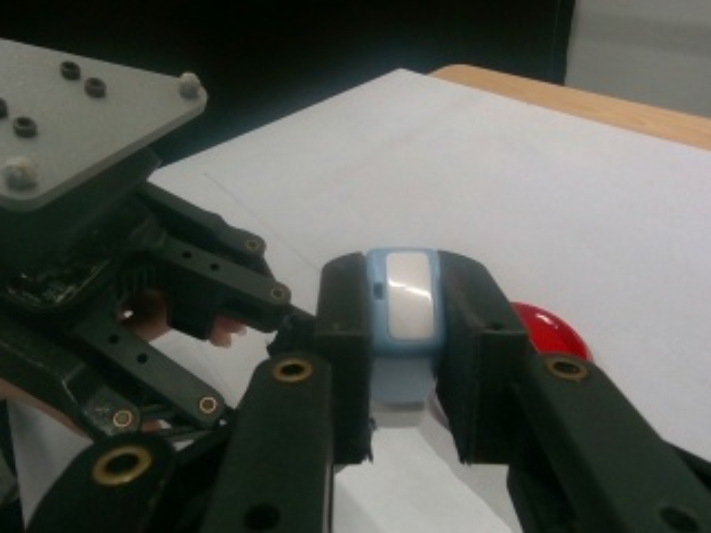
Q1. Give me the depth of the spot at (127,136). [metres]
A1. 0.111 m

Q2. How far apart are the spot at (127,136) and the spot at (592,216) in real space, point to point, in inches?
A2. 12.2 in

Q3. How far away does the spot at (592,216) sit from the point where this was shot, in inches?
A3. 13.1 in

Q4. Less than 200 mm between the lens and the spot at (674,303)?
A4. No

